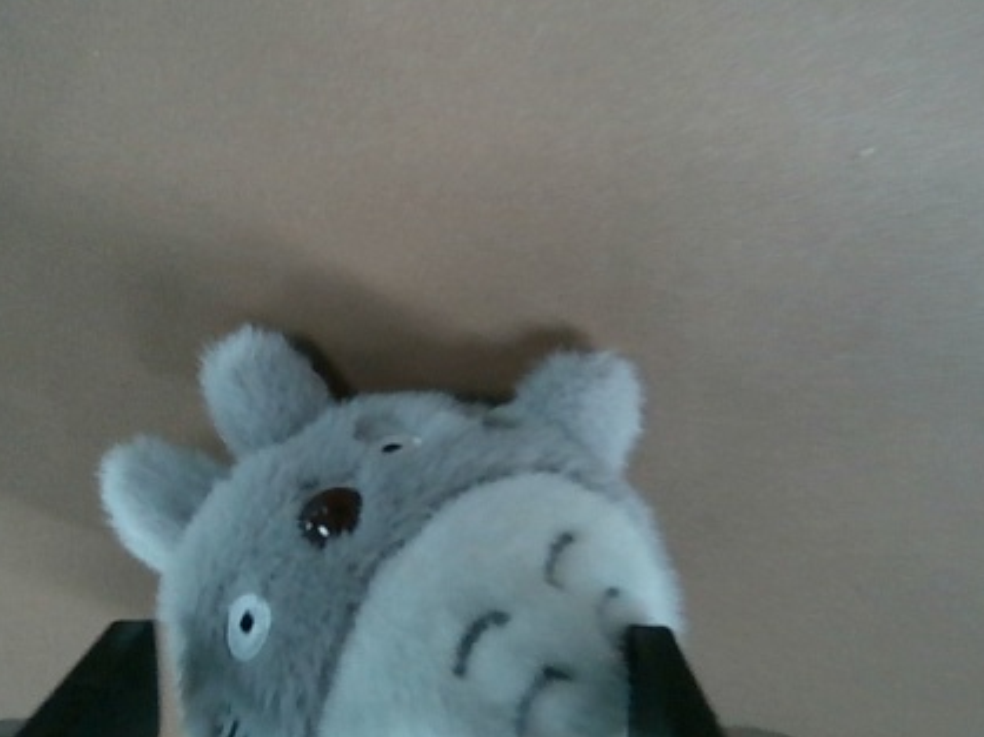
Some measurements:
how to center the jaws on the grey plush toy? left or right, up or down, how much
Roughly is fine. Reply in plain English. 0 cm right and 3 cm up, then it's aligned.
